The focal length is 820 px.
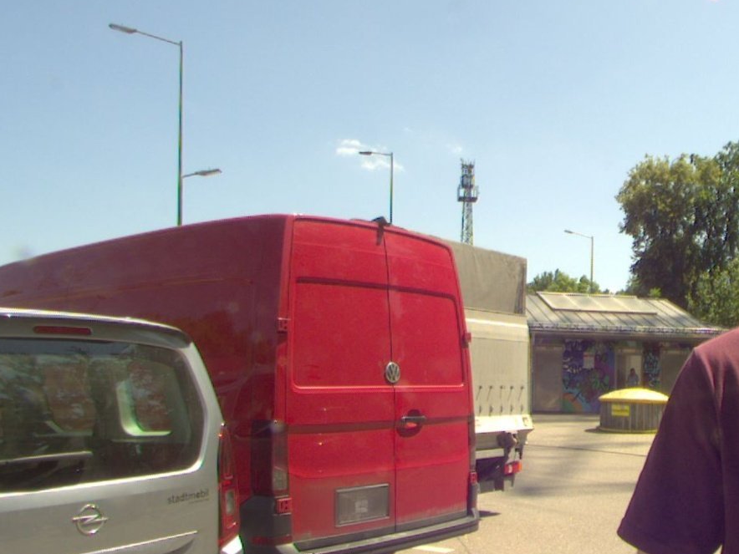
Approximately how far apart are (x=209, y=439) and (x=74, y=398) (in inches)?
27.7

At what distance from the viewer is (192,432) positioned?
4069mm

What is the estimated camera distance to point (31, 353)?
357 cm

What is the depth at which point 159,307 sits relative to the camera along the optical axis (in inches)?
237

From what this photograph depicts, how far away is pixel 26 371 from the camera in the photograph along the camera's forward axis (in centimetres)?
341

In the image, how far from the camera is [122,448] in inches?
146

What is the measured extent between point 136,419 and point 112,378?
0.75m

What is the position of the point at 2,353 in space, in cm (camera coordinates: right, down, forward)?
(-143, 30, 348)

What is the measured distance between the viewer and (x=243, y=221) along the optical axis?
18.2 ft

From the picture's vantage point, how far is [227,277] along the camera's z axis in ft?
18.1

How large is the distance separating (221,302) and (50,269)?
2446 millimetres

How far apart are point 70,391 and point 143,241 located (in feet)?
9.39

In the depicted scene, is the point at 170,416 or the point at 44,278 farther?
the point at 44,278

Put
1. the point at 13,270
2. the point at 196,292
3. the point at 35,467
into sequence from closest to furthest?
1. the point at 35,467
2. the point at 196,292
3. the point at 13,270

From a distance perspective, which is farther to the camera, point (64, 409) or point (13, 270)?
point (13, 270)

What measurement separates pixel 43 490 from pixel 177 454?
59 cm

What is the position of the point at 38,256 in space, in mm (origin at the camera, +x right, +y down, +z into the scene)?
(-2803, -130, 7626)

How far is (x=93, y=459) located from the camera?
350 cm

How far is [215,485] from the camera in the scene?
4.04 m

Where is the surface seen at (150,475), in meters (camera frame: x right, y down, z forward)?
(-0.97, 0.83, 3.71)

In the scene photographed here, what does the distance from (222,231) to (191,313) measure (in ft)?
1.84

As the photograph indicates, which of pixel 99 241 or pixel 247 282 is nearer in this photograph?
pixel 247 282

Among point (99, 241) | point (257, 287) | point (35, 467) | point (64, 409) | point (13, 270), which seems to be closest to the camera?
point (35, 467)
